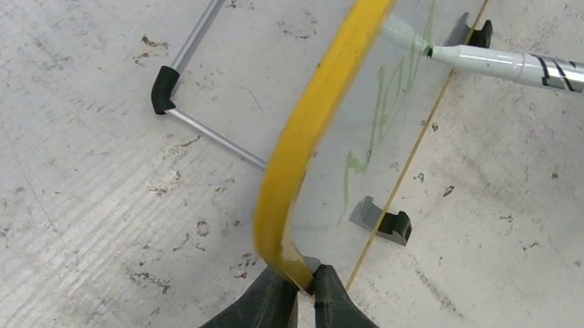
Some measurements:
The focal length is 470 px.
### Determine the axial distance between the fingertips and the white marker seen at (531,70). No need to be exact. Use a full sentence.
Projected onto the approach axis, the distance from the fingertips to the white marker seen at (531,70) comes to 2 in.

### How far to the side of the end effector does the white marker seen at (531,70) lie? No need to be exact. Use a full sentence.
The horizontal offset in the image from the tool tip to the white marker seen at (531,70) is 3 in right.

